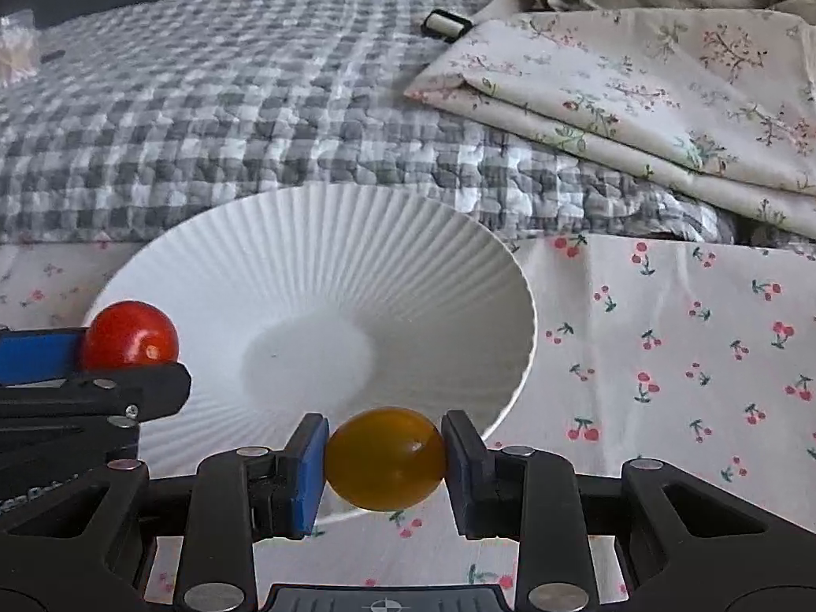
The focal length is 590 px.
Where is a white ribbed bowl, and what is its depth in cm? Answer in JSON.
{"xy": [336, 299], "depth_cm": 31.1}
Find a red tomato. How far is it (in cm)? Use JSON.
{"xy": [131, 331], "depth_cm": 19.0}
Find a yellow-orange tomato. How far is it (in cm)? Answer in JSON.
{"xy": [384, 460], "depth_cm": 12.7}
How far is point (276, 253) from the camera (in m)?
0.324
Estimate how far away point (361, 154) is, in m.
0.361
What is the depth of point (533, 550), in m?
0.067
